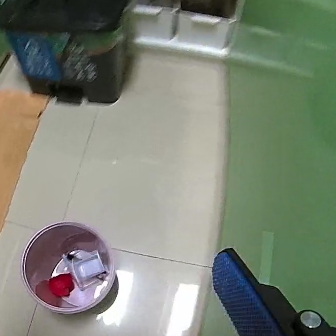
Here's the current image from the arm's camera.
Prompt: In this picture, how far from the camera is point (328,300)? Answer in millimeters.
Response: 263 millimeters or so.

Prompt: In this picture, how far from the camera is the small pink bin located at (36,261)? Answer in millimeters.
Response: 681 millimeters or so.

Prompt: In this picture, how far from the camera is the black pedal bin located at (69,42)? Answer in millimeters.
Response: 829 millimeters or so.

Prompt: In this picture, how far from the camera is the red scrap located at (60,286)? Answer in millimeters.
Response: 740 millimeters or so.

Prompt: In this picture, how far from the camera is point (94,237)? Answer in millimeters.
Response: 697 millimeters or so.

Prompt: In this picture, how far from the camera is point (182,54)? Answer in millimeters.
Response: 1198 millimeters or so.

